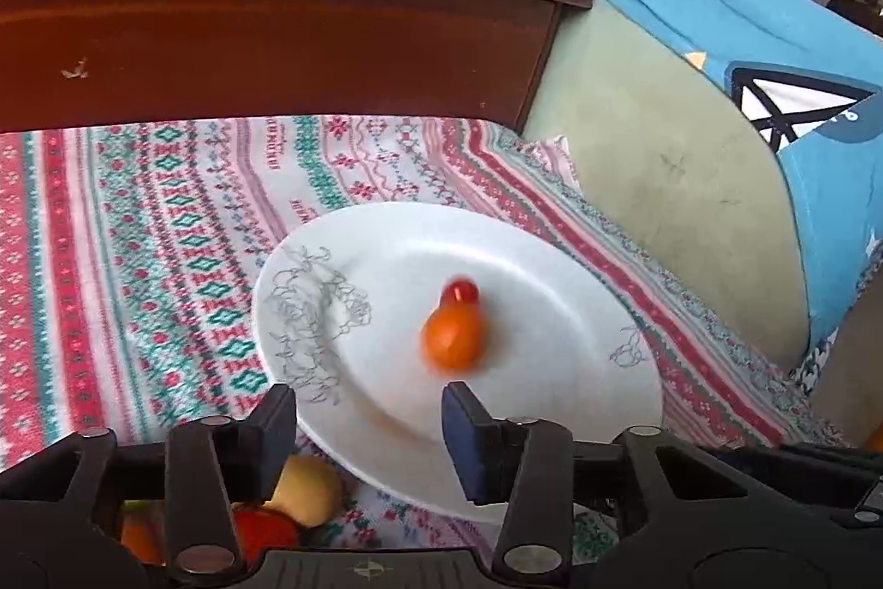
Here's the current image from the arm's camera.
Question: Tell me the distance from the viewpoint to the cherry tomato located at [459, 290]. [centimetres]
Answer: 26.4 cm

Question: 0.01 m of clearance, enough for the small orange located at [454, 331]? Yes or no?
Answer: no

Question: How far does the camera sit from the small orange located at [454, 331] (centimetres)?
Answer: 24.1 cm

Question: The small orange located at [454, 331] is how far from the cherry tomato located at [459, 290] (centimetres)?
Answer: 2.9 cm

